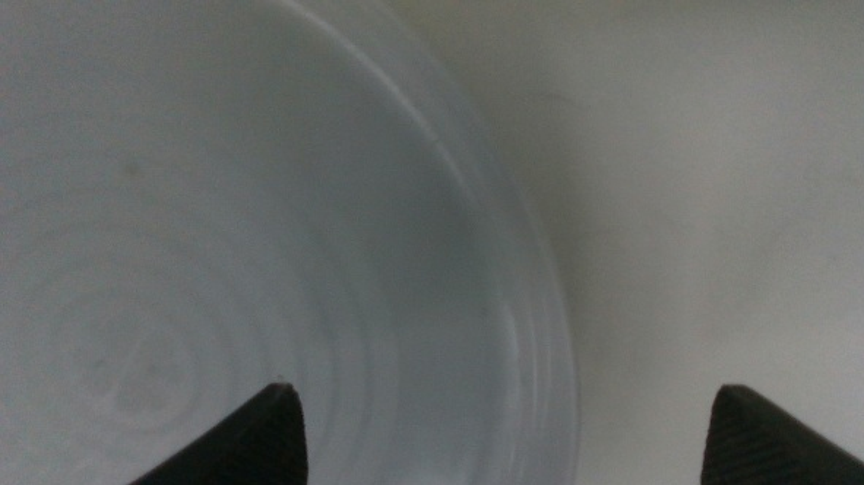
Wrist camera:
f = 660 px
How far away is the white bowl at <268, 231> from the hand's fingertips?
around 6.2 centimeters
